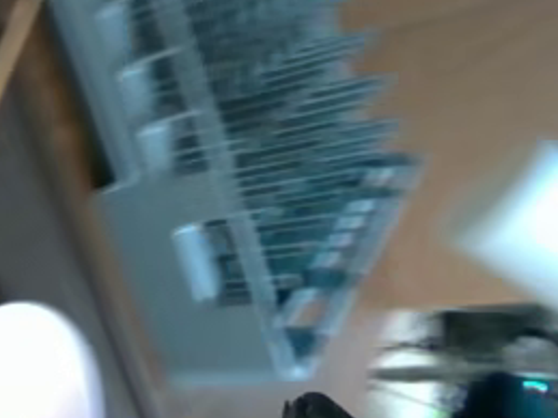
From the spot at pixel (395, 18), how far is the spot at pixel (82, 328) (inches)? I get 24.8 in.
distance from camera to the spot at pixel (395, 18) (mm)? Roughly 915 mm.
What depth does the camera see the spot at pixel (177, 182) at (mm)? Approximately 446 mm.
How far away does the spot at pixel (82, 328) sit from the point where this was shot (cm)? Looks like 44.1 cm.
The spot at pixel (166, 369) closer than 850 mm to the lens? Yes
